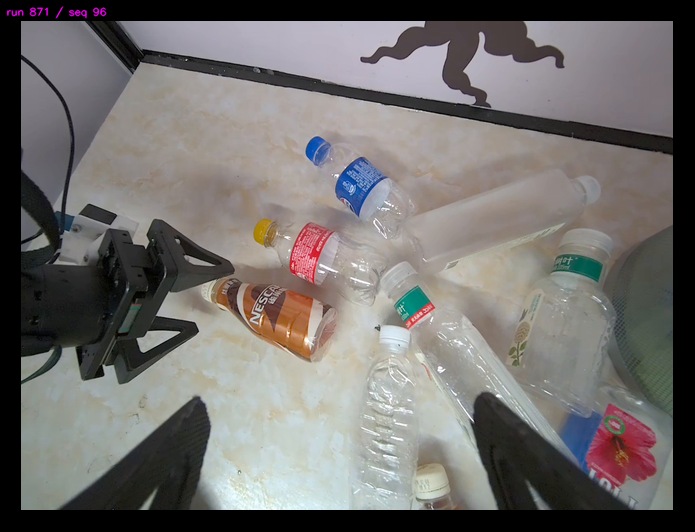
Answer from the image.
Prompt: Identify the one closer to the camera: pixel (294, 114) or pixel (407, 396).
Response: Pixel (407, 396)

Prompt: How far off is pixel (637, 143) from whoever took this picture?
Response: 36 cm

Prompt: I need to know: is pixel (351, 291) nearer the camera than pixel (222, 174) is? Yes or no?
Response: Yes

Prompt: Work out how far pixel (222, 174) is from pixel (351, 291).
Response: 26 cm

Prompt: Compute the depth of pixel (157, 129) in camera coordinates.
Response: 43 cm

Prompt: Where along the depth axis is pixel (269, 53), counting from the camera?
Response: 43 cm

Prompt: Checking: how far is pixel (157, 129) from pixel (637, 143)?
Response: 69 cm

